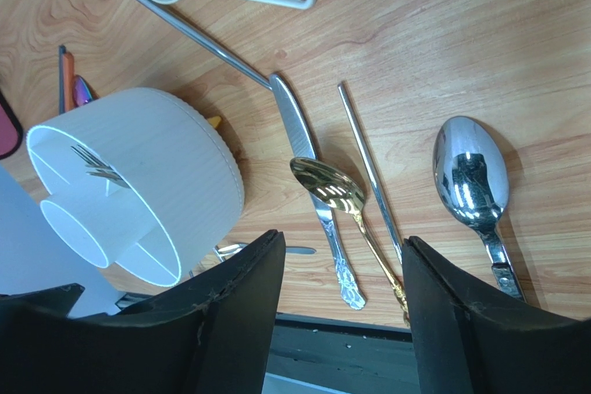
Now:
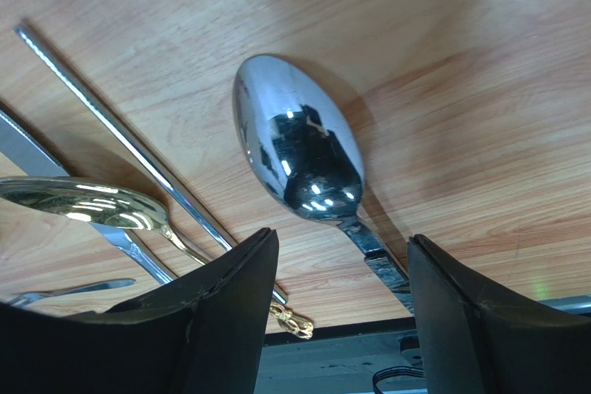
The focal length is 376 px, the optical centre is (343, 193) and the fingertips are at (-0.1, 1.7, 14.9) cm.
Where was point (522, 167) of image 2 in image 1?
out of view
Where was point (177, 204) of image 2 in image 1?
[373, 199]
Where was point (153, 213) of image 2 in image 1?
[358, 201]
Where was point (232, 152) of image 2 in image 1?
[422, 171]
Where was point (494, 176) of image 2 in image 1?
out of view
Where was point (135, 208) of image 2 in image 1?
[351, 195]
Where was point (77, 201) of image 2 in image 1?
[329, 183]
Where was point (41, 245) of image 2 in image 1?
[272, 210]
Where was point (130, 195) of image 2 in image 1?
[354, 186]
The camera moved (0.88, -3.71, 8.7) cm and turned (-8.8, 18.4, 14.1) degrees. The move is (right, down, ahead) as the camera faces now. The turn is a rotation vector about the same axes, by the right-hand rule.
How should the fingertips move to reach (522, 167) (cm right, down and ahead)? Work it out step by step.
In image 1: out of view, so can't triangulate
Depth ≈ 14.4 cm
Right of the camera = (x - centre x) × depth / focal length = (522 - 343) × 14.4 / 376 = 6.9 cm
Down from the camera = (y - centre y) × depth / focal length = (167 - 193) × 14.4 / 376 = -1.0 cm
From the fingertips = (right, down, depth) - fingertips = (6.9, -1.0, 14.4) - (-0.1, 1.7, 14.9) = (7.0, -2.7, -0.5) cm
Between the fingers? no
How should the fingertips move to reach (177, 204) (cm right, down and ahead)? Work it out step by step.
In image 1: (373, 199)
Lens distortion: small
Corrected for the turn = (373, 199) rotated by (8.8, -18.4, -14.1) degrees = (244, 148)
Parallax in x = 244 - 177 = 67 px
Pixels from centre = 244 - 343 = -99 px
Depth = (focal length × move right - pixels from centre × move ahead) / parallax = (376 × 0.88 - (-99) × 8.7) / 67 = (330.88 - (-861.3)) / 67 = 1192.18 / 67 = 17.8 cm
Right of the camera = (x - centre x) × depth / focal length = (177 - 343) × 17.8 / 376 = -7.9 cm
Down from the camera = (y - centre y) × depth / focal length = (204 - 193) × 17.8 / 376 = 0.5 cm
From the fingertips = (right, down, depth) - fingertips = (-7.9, 0.5, 17.8) - (-0.1, 1.7, 14.9) = (-7.8, -1.2, 2.9) cm
Between the fingers? no
